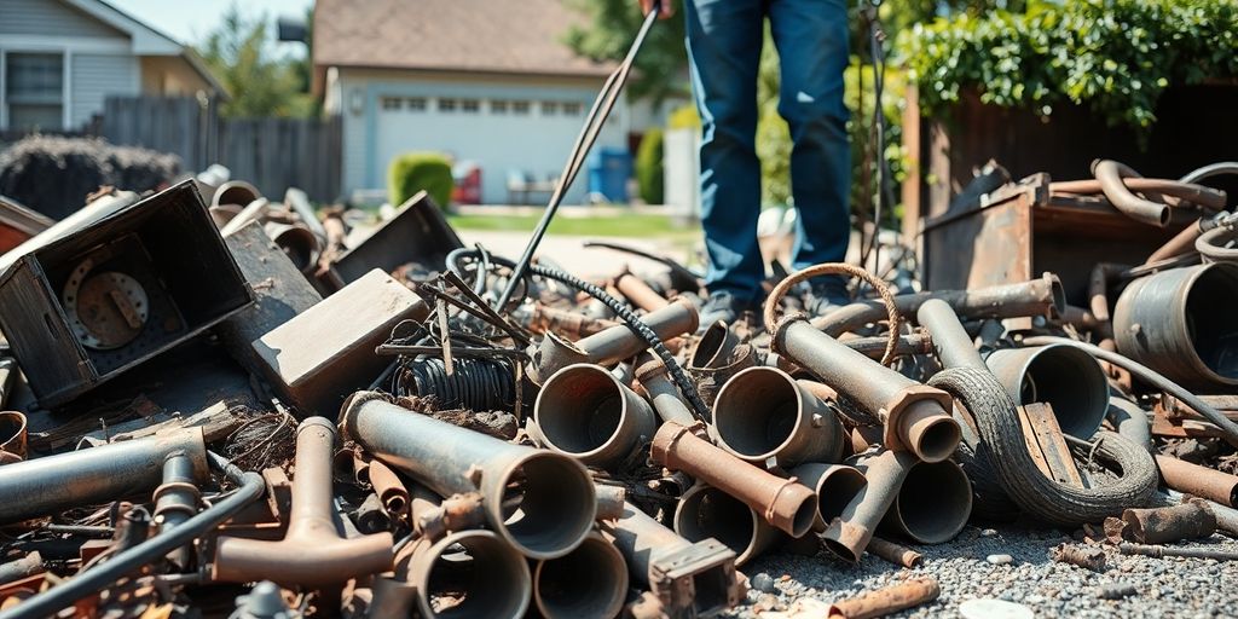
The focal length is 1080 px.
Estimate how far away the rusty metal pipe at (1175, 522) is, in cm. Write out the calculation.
Edge pixels: (1123, 530), (1216, 516)
Actual size ≈ 24.9 cm
Apparent size = √((1216 - 1123)² + (530 - 516)²) = 94 px
Distance from the camera = focal length · actual size / apparent size = 1080 · 24.9 / 94 = 286.1 cm
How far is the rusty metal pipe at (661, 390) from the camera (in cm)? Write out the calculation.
Edge pixels: (644, 355), (689, 427)
Actual size ≈ 25.9 cm
Apparent size = √((689 - 644)² + (427 - 355)²) = 85 px
Distance from the camera = focal length · actual size / apparent size = 1080 · 25.9 / 85 = 329.1 cm
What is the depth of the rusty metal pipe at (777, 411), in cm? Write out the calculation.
Edge pixels: (711, 426), (843, 426)
Actual size ≈ 37.1 cm
Apparent size = 843 - 711 = 132 px
Distance from the camera = focal length · actual size / apparent size = 1080 · 37.1 / 132 = 303.5 cm
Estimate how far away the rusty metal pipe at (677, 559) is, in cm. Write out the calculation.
Edge pixels: (601, 528), (740, 589)
Actual size ≈ 34.3 cm
Apparent size = √((740 - 601)² + (589 - 528)²) = 152 px
Distance from the camera = focal length · actual size / apparent size = 1080 · 34.3 / 152 = 243.7 cm
